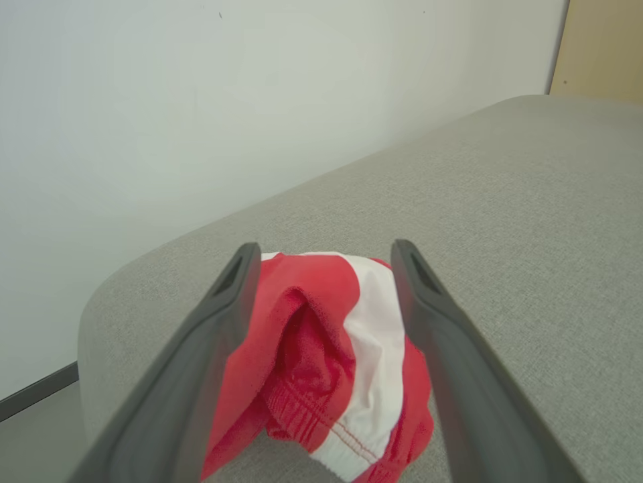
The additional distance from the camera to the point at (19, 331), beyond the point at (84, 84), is 0.13 metres.
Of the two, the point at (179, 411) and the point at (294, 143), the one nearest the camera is the point at (179, 411).
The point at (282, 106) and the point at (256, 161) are 0.13 metres apart.
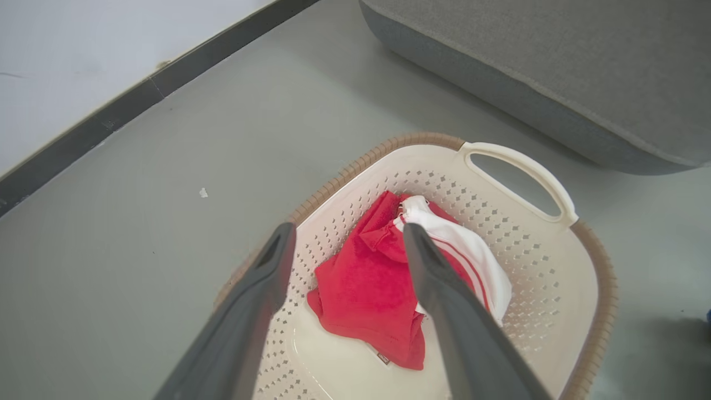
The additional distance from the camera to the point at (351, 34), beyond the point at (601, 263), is 0.34 metres.
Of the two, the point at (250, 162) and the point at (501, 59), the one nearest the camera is the point at (501, 59).
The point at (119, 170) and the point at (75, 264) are 0.16 metres apart.
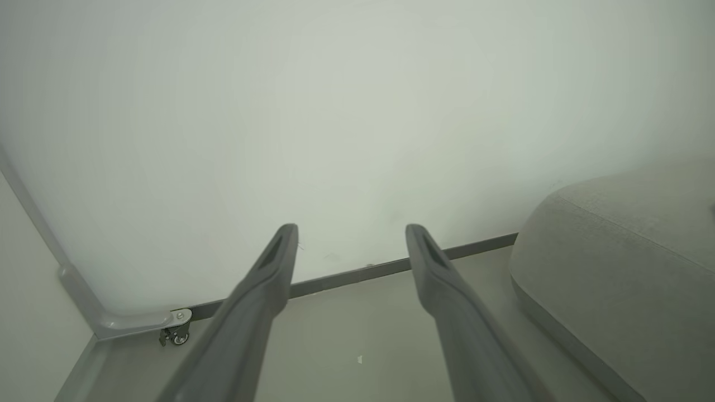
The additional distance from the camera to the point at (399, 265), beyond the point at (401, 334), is 0.18 metres.
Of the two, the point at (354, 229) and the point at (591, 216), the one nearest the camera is the point at (591, 216).
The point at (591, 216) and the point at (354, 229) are 0.49 metres apart.
